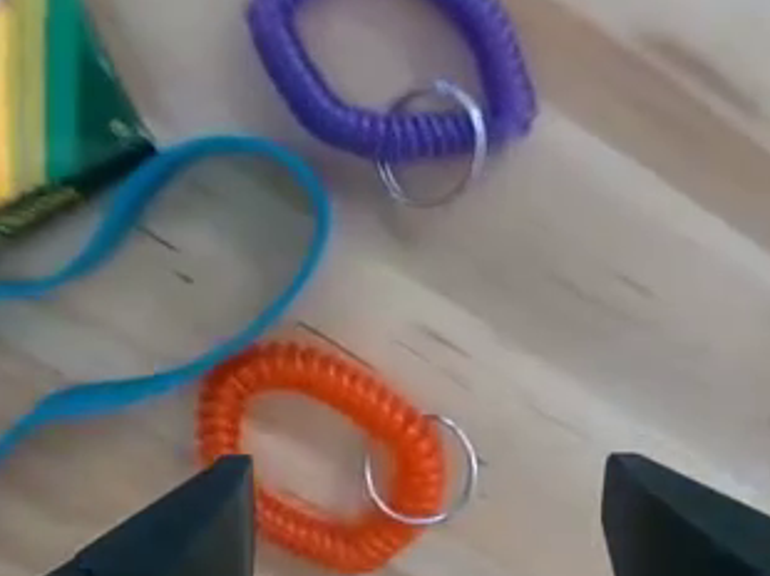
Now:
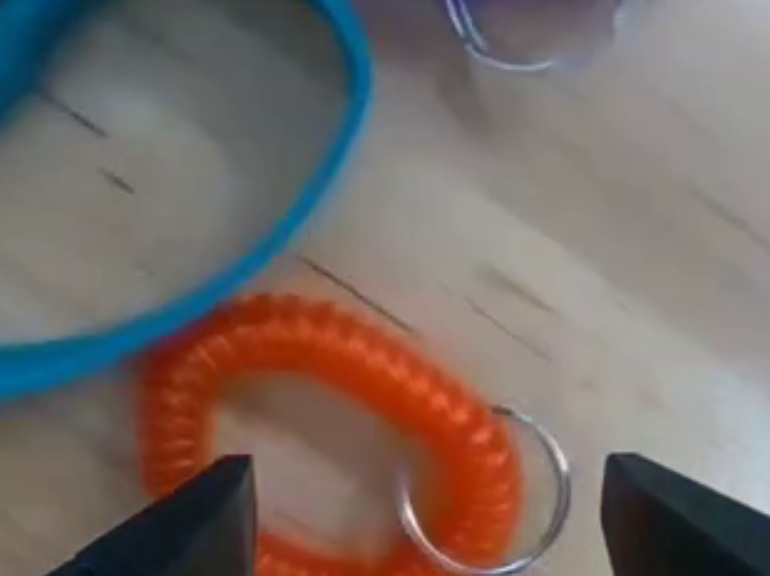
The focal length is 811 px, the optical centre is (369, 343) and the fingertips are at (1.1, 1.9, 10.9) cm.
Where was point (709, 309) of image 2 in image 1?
[567, 346]
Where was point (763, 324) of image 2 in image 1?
[606, 355]
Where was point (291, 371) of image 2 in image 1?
[291, 392]
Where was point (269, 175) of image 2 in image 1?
[274, 270]
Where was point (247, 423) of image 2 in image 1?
[263, 428]
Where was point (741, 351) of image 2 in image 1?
[595, 373]
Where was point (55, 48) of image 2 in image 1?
[148, 203]
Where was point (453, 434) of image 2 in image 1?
[399, 432]
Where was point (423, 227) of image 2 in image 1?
[372, 299]
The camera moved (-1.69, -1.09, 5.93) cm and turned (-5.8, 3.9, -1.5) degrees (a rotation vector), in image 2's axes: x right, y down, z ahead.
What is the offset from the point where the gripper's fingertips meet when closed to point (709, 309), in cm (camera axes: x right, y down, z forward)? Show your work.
Match in image 1: (567, 346)
Lens distortion: small
Corrected for the turn = (567, 346) rotated by (5.8, -3.9, 1.5) degrees = (511, 269)
Shift in x = 511 - 709 = -198 px
Pixels from centre = 511 - 369 = 142 px
Depth = (focal length × move right - pixels from centre × move ahead) / shift = (811 × (-1.69) - 142 × 5.93) / (-198) = (-1370.59 - 842.06) / (-198) = -2212.65 / (-198) = 11.2 cm
Right of the camera = (x - centre x) × depth / focal length = (709 - 369) × 11.2 / 811 = 4.7 cm
Down from the camera = (y - centre y) × depth / focal length = (309 - 343) × 11.2 / 811 = -0.5 cm
Offset = (right, down, depth) - fingertips = (4.7, -0.5, 11.2) - (1.1, 1.9, 10.9) = (3.6, -2.4, 0.3) cm
Between the fingers? no
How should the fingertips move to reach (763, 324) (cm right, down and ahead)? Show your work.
Match in image 1: (606, 355)
Lens distortion: small
Corrected for the turn = (606, 355) rotated by (5.8, -3.9, 1.5) degrees = (548, 279)
Shift in x = 548 - 763 = -215 px
Pixels from centre = 548 - 369 = 179 px
Depth = (focal length × move right - pixels from centre × move ahead) / shift = (811 × (-1.69) - 179 × 5.93) / (-215) = (-1370.59 - 1061.47) / (-215) = -2432.06 / (-215) = 11.3 cm
Right of the camera = (x - centre x) × depth / focal length = (763 - 369) × 11.3 / 811 = 5.5 cm
Down from the camera = (y - centre y) × depth / focal length = (324 - 343) × 11.3 / 811 = -0.3 cm
Offset = (right, down, depth) - fingertips = (5.5, -0.3, 11.3) - (1.1, 1.9, 10.9) = (4.4, -2.2, 0.4) cm
Between the fingers? no
